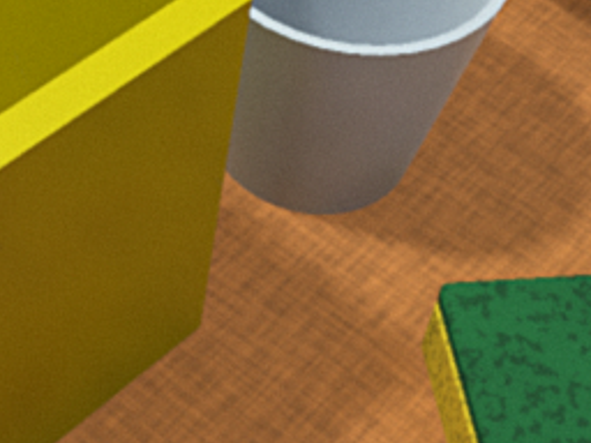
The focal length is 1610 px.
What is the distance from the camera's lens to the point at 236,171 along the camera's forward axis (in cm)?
46.0

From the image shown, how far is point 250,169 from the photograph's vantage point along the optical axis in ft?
1.485

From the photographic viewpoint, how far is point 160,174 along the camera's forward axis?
1.166ft

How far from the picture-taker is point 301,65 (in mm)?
402

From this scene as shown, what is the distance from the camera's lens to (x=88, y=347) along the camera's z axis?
38.2cm
